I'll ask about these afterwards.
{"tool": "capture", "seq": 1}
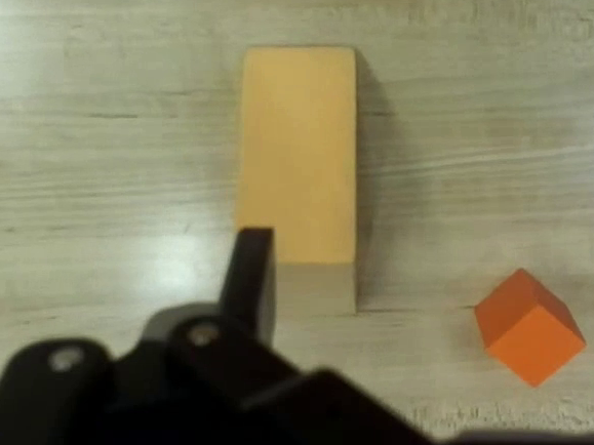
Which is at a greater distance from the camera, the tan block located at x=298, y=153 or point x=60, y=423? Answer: The tan block located at x=298, y=153.
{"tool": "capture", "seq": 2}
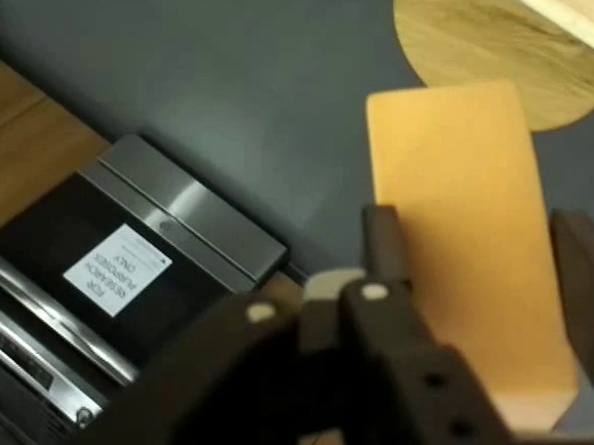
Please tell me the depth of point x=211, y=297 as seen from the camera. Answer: ~2.520 m.
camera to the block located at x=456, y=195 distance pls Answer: ~0.169 m.
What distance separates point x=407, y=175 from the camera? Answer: ~0.172 m.
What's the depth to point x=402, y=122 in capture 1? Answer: ~0.264 m.
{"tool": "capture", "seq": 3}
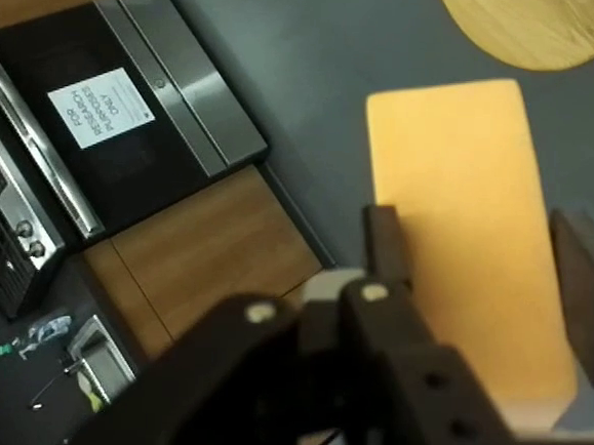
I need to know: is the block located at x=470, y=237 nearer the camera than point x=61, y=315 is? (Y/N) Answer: Y.
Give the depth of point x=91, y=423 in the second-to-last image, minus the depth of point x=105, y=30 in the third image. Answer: -2.498 m.
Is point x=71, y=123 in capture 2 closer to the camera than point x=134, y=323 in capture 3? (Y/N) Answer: N.
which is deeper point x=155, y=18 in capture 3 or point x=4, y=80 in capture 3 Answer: Point x=155, y=18 in capture 3.
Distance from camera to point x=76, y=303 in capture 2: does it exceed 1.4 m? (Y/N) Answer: Y.
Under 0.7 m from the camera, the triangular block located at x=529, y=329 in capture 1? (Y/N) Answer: Y.
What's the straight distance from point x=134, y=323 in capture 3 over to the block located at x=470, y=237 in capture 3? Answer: ~2.211 m.
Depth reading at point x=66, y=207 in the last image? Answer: ~2.259 m.
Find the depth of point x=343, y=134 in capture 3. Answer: ~2.398 m.
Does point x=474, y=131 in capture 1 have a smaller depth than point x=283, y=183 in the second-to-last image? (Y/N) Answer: Y.
